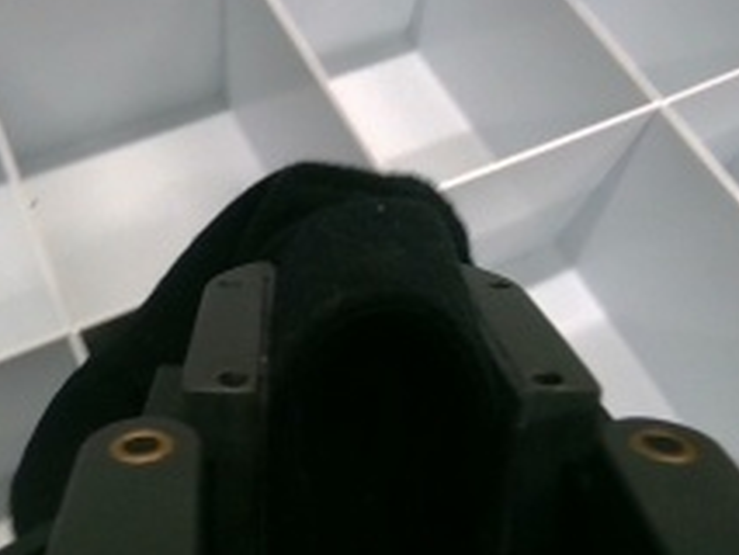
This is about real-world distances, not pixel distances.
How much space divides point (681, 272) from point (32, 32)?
5.89 inches

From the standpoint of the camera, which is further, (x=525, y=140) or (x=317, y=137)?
(x=525, y=140)

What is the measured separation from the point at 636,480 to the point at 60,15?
0.486ft

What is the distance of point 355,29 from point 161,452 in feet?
0.571

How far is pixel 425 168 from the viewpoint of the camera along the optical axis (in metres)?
0.209

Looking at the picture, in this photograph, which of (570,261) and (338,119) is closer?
(338,119)

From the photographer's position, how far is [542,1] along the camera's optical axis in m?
0.177

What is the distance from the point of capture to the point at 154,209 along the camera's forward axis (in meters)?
0.187

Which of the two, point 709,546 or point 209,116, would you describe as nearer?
point 709,546

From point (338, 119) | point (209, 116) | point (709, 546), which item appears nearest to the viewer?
point (709, 546)

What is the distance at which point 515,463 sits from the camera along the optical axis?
0.236 ft

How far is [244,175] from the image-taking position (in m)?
0.196

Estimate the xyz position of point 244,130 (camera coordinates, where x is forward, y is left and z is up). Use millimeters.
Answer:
(201, 34, 40)

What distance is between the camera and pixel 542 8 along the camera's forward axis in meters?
0.177

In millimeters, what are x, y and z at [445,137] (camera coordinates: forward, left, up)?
(216, -21, 39)

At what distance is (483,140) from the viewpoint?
21.5cm

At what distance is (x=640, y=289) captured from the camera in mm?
184

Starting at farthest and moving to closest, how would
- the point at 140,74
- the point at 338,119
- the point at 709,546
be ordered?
the point at 140,74
the point at 338,119
the point at 709,546

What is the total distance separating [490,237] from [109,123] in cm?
10.1

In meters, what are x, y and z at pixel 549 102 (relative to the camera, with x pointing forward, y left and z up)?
(0.187, -0.042, 0.042)

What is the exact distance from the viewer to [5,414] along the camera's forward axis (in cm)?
12.3

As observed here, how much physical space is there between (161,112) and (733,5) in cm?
15.2

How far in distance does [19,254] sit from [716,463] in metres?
0.158
